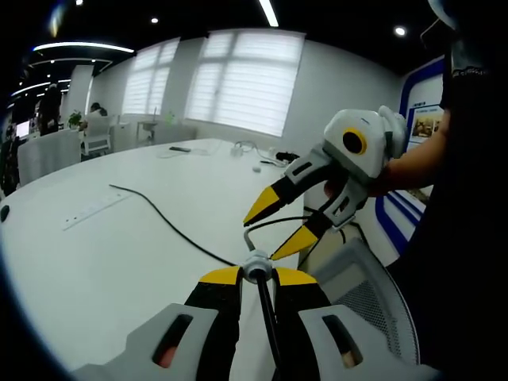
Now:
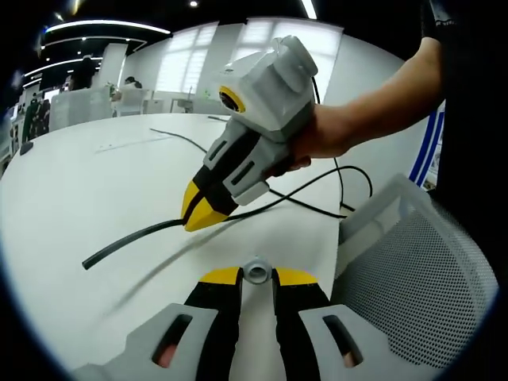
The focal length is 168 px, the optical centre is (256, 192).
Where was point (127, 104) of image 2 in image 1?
[93, 134]
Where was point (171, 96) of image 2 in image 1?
[136, 119]
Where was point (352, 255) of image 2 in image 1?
hidden
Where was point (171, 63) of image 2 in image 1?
[135, 84]
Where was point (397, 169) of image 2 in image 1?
hidden
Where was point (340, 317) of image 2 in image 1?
on the gripper
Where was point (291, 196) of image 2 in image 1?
hidden
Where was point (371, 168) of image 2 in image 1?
hidden
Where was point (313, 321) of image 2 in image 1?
on the gripper
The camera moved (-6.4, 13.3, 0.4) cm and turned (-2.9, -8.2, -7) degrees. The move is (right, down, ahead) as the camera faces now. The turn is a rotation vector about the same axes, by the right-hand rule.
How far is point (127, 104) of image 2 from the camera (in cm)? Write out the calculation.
Match in image 1: (93, 134)
Lens distortion: too large to triangulate
Estimated depth ≈ 180.4 cm
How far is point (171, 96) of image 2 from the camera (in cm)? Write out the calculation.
Match in image 1: (136, 119)
Lens distortion: too large to triangulate
Estimated depth ≈ 331.8 cm
